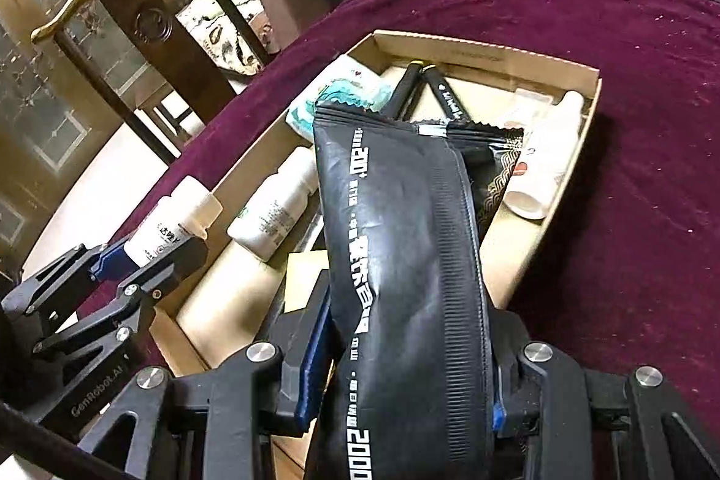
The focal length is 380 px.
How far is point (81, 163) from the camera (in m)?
2.127
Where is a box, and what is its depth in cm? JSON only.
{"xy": [485, 75], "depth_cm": 28.2}
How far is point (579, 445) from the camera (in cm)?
4.9
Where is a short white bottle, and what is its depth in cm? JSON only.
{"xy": [278, 202], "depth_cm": 23.5}
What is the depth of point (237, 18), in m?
0.827
